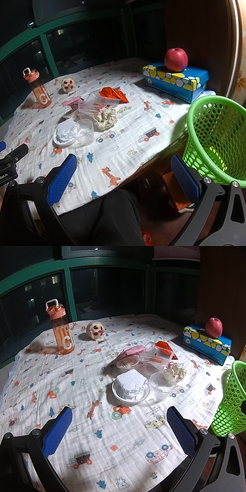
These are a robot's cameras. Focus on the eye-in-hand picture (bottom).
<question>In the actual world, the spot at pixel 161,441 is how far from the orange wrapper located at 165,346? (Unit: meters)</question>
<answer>Approx. 0.281m.</answer>
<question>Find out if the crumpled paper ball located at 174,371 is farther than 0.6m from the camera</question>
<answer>No.</answer>
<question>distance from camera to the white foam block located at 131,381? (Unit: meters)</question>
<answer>Approx. 0.275m.</answer>
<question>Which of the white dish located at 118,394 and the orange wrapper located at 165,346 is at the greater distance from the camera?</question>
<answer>The orange wrapper.</answer>
